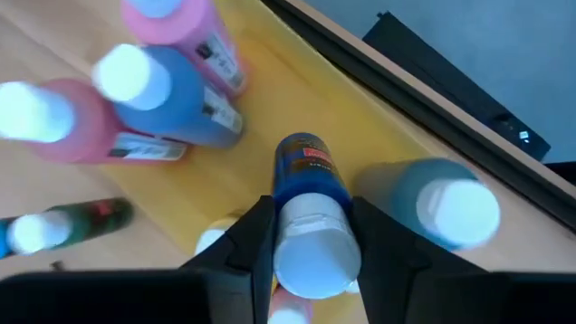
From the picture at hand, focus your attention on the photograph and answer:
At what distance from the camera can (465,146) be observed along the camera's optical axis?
277 millimetres

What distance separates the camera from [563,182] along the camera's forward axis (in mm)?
262

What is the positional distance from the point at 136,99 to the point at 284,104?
172mm

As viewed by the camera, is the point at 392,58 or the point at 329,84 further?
the point at 392,58

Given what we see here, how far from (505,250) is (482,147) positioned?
3.89 inches

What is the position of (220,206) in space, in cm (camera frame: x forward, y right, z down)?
(29.6, -6.8, 4.5)

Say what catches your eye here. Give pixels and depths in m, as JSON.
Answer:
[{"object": "small blue paint bottle", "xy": [306, 176], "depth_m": 0.107}, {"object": "white cap", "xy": [310, 248], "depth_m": 0.083}]

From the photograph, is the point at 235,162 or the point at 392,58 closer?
the point at 235,162

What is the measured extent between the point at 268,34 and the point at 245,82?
5.3 cm

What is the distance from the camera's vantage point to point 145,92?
0.138 meters

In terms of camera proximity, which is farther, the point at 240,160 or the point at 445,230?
the point at 240,160

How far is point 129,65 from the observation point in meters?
0.135

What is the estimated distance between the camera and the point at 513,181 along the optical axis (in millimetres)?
266

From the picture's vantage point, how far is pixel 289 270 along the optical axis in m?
0.084

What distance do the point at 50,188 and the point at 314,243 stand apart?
0.344m

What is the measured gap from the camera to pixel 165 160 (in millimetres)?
263

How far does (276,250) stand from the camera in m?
0.084

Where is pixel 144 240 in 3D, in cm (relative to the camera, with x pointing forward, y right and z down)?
(30.0, -14.7, 8.0)
